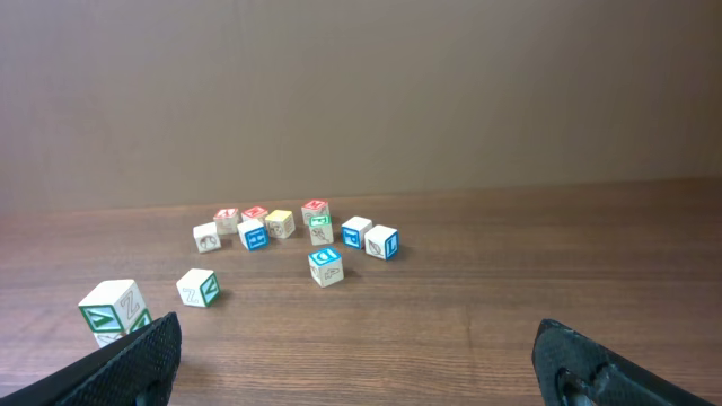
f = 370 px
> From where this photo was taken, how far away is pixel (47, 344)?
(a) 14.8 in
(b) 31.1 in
(a) 14.8 in
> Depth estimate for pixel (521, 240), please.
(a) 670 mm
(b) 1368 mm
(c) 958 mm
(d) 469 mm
(d) 469 mm
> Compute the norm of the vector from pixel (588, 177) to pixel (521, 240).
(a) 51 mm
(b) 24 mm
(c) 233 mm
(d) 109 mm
(c) 233 mm
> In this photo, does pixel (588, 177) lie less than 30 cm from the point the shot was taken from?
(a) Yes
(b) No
(b) No
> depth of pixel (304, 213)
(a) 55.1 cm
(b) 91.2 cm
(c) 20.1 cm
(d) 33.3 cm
(a) 55.1 cm
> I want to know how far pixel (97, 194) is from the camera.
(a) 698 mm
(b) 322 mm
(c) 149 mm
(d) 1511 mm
(a) 698 mm
